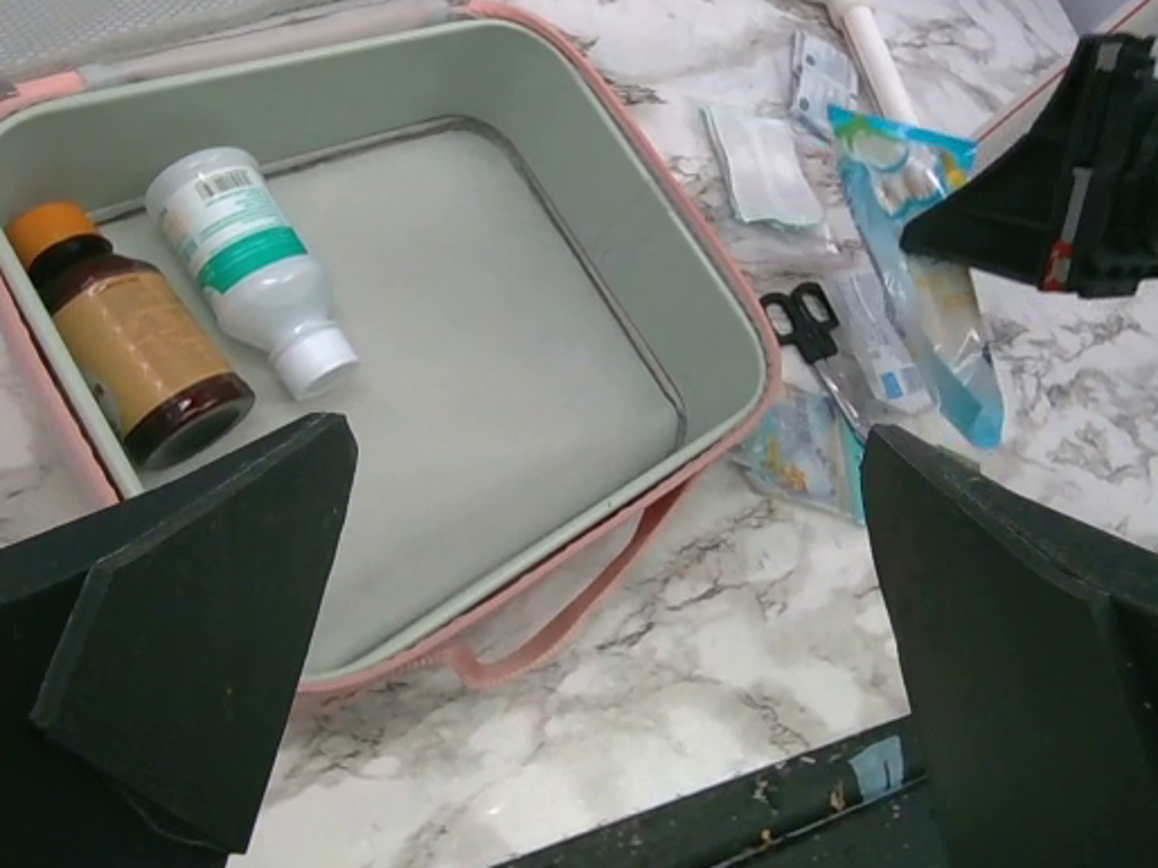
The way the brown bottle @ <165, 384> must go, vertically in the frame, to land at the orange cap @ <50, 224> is up.
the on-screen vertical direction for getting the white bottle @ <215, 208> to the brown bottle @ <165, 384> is down
